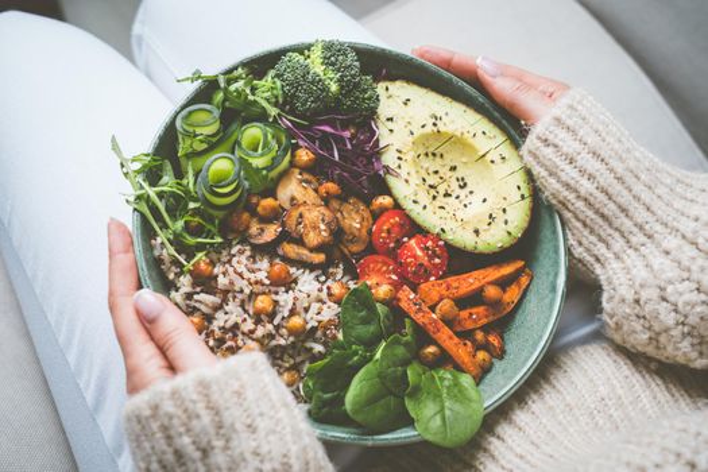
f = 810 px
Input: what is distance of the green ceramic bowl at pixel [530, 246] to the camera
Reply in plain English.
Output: Seen from the camera, the green ceramic bowl at pixel [530, 246] lies at a depth of 41.5 centimetres.
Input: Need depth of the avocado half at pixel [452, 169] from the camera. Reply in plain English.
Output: Relative to the camera, the avocado half at pixel [452, 169] sits at a depth of 42.1 centimetres.
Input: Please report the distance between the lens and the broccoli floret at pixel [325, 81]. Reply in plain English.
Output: The broccoli floret at pixel [325, 81] appears at a camera distance of 40.5 centimetres.
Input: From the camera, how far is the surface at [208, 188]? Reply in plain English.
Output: The depth of the surface at [208, 188] is 38.9 centimetres.
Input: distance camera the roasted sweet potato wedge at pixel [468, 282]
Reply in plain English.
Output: Looking through the camera, the roasted sweet potato wedge at pixel [468, 282] is about 40.8 centimetres away.
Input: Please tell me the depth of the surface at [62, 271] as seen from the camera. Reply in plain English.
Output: The depth of the surface at [62, 271] is 44.5 centimetres.
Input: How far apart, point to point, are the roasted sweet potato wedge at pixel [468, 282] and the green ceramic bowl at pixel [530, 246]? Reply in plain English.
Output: The distance of the roasted sweet potato wedge at pixel [468, 282] from the green ceramic bowl at pixel [530, 246] is about 3.8 centimetres.
